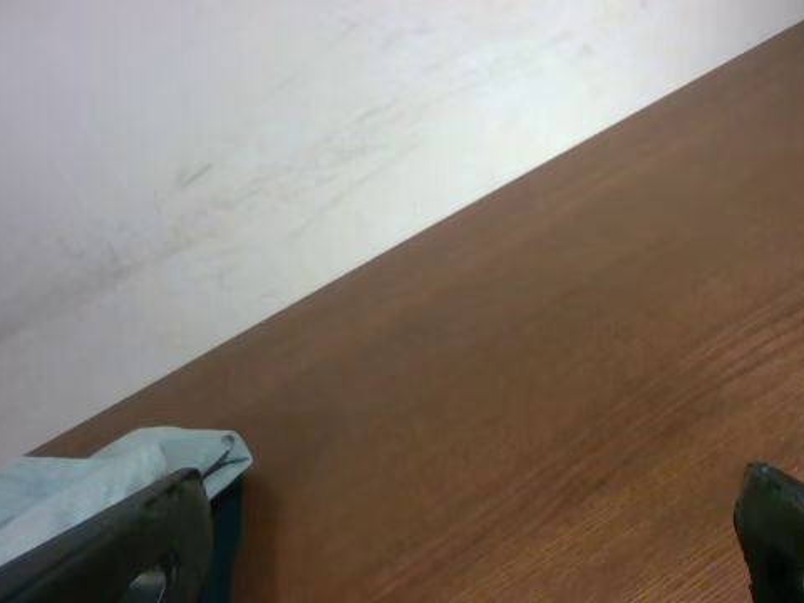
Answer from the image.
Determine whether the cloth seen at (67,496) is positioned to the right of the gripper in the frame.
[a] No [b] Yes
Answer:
[a] No
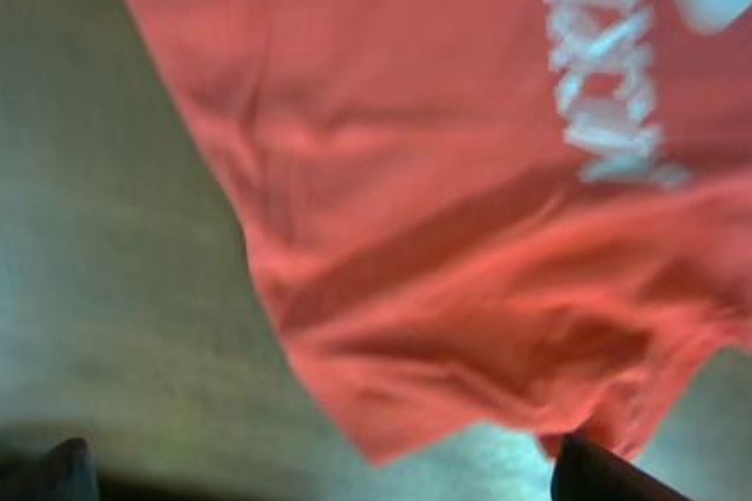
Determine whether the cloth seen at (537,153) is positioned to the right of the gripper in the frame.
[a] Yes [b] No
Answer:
[a] Yes
